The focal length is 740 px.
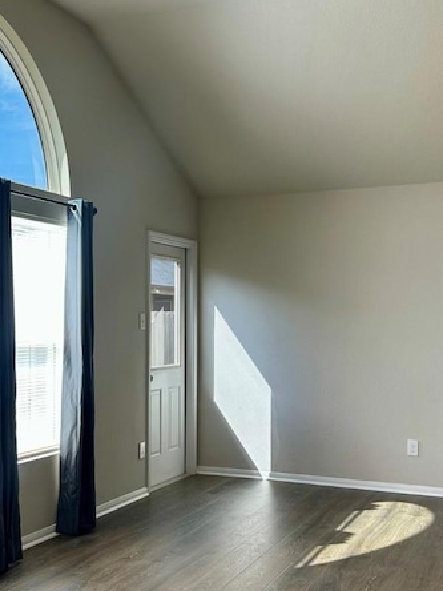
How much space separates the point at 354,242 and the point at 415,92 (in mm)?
1437

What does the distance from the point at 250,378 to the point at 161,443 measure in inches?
39.5

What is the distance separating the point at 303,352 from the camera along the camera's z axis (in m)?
6.39

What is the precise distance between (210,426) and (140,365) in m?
1.28

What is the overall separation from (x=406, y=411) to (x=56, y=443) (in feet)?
9.41

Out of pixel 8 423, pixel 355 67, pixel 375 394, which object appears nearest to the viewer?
pixel 8 423

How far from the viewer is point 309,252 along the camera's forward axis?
21.1 ft

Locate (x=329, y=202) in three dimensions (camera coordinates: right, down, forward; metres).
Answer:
(0.92, -0.79, 6.42)

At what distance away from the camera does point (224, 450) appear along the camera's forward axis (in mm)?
6651

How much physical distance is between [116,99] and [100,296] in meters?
1.46

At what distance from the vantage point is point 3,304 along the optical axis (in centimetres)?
403

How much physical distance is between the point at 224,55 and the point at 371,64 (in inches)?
39.5

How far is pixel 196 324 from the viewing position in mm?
6718

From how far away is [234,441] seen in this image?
21.7 ft

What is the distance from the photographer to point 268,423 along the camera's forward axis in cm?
649

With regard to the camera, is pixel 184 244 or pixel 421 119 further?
pixel 184 244

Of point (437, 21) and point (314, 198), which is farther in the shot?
point (314, 198)

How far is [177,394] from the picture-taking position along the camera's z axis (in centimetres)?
648

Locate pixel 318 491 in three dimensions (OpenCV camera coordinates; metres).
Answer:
(0.79, 1.60, 6.00)

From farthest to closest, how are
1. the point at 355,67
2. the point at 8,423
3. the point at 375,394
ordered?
the point at 375,394 → the point at 355,67 → the point at 8,423

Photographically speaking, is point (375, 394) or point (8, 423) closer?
point (8, 423)

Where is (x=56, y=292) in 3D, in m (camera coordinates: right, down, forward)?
(-1.08, -0.02, 4.84)

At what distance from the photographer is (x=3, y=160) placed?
4.41 m
